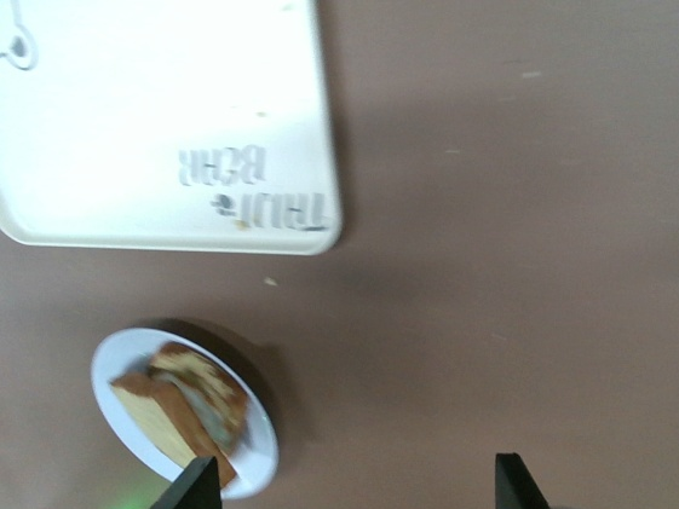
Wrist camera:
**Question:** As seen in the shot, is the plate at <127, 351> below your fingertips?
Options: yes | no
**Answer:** no

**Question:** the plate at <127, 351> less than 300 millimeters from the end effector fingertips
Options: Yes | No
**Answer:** No

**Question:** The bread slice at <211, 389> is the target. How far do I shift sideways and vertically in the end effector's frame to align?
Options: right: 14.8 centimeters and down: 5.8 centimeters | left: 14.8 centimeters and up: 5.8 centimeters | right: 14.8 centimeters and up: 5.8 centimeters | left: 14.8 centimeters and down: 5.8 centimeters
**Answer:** left: 14.8 centimeters and down: 5.8 centimeters

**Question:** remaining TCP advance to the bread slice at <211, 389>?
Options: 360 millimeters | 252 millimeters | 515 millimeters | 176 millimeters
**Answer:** 252 millimeters

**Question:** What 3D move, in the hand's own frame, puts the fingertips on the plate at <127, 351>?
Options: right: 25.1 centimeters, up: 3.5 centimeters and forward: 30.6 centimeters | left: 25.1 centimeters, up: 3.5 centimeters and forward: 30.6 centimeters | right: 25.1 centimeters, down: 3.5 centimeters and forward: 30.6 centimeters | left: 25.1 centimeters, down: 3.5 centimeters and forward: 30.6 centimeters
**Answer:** left: 25.1 centimeters, down: 3.5 centimeters and forward: 30.6 centimeters

